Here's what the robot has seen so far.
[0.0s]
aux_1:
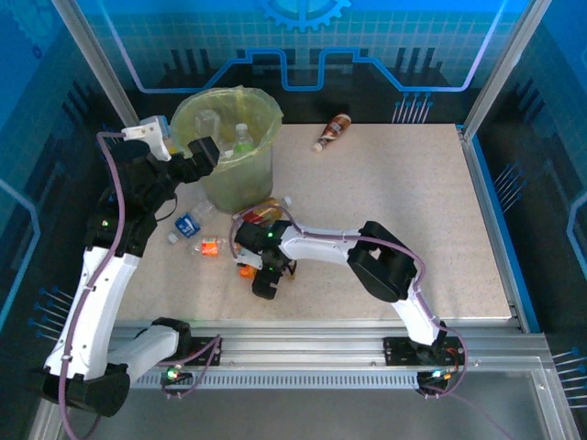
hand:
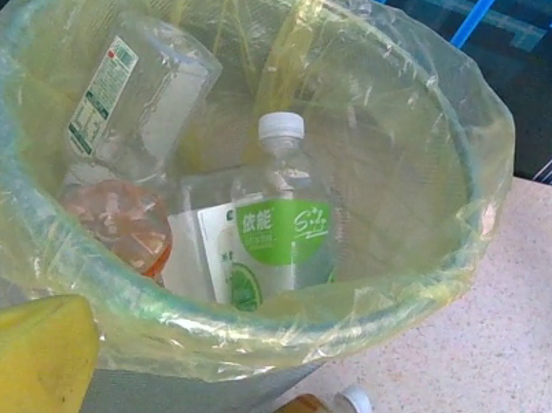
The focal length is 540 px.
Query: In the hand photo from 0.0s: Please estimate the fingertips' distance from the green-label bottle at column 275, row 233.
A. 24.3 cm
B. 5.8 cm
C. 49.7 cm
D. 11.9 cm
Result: A
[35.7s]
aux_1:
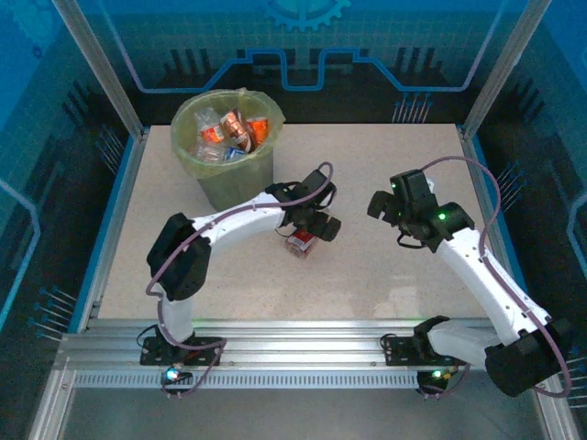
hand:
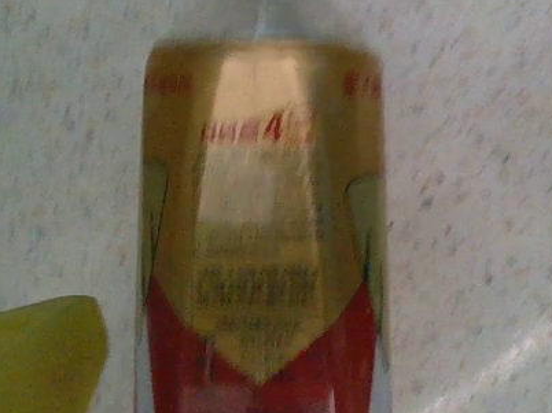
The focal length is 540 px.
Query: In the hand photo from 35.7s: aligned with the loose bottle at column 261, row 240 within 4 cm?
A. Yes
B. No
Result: A
